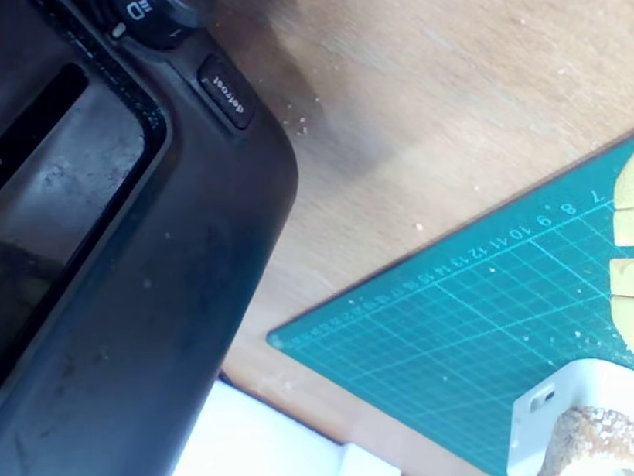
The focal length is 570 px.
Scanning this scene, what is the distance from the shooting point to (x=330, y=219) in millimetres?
364

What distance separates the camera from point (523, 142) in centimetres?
27.6

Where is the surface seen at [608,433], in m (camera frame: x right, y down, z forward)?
(0.155, 0.104, 0.309)

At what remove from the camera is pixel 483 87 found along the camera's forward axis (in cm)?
26.1

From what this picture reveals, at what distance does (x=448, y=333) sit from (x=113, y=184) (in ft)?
0.975

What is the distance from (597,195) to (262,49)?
6.94 inches

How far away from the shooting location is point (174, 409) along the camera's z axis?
19.5 centimetres

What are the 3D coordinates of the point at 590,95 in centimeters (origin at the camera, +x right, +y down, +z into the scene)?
(11.4, -5.9, 24.9)

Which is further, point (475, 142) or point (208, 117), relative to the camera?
point (475, 142)

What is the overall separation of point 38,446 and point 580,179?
252 mm

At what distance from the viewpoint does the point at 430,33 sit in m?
0.250

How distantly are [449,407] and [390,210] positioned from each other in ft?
0.809

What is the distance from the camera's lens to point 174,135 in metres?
0.206

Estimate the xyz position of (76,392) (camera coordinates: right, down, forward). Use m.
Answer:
(-0.069, 0.044, 0.161)

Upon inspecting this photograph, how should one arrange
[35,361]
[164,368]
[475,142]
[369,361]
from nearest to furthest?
[35,361] < [164,368] < [475,142] < [369,361]

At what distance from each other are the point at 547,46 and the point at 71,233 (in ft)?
0.637

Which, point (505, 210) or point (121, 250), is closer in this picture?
point (121, 250)

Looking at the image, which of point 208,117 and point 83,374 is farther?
point 208,117

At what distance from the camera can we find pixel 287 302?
1.519 ft

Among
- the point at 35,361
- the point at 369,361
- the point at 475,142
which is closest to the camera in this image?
the point at 35,361

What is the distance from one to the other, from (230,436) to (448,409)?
0.235m

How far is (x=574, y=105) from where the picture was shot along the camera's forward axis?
0.833 ft

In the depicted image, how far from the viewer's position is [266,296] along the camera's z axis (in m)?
0.467
